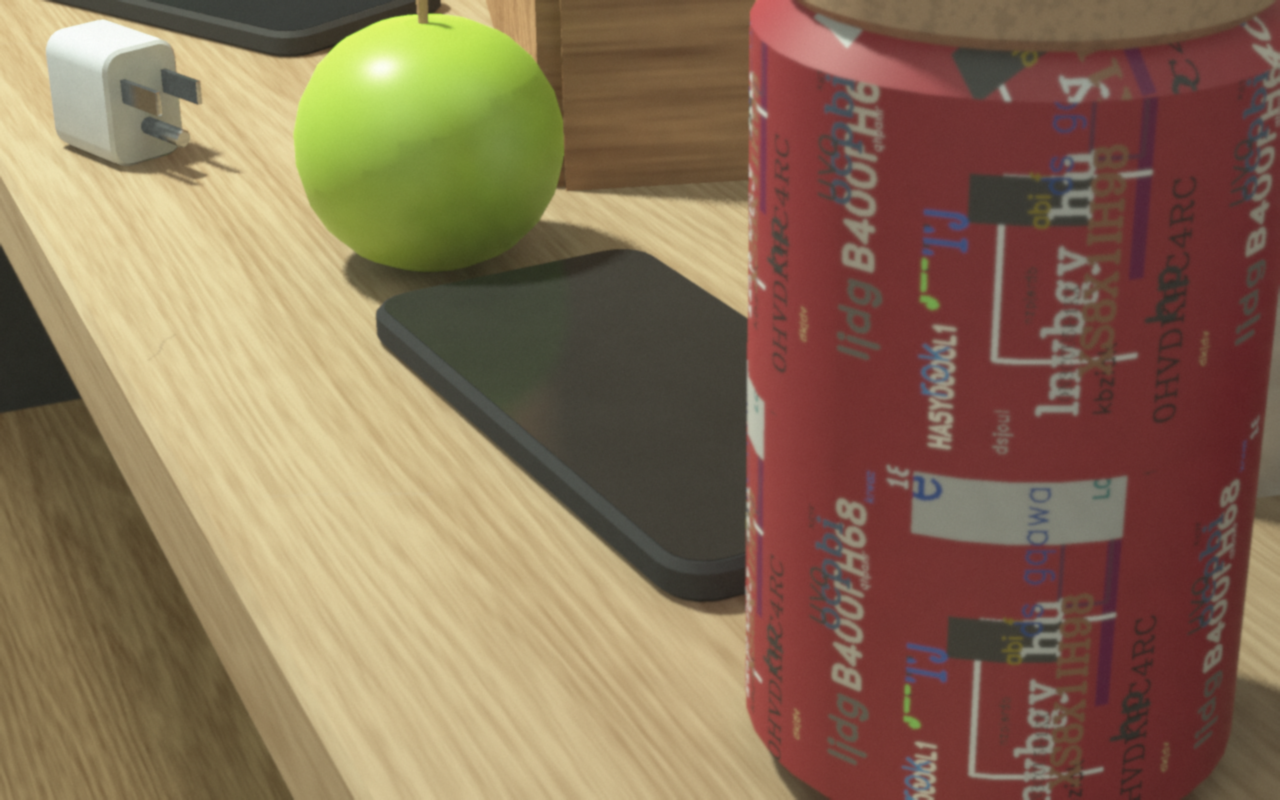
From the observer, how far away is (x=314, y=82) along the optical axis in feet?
1.789

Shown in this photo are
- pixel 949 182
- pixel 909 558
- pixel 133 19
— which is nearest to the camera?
pixel 949 182

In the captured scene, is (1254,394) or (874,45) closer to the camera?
(874,45)

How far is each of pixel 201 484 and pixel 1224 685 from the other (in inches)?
8.14

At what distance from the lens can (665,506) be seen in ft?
1.431

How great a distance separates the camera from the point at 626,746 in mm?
380

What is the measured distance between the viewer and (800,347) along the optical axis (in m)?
0.331

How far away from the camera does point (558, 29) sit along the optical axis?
59.8 cm

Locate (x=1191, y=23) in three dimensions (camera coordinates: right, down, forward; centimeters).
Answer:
(7.0, -4.8, 30.1)

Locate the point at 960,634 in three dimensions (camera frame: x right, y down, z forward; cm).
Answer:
(4.5, 3.3, 33.2)

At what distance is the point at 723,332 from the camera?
50.8 centimetres

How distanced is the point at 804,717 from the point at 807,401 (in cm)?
5.2

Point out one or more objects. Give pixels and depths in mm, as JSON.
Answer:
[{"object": "charger", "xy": [118, 92], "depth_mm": 624}]

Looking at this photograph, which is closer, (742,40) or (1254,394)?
(1254,394)

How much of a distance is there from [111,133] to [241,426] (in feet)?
0.552

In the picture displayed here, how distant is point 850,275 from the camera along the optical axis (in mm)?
319

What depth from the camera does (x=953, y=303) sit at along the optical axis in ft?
1.024

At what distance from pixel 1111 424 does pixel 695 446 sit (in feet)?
0.492
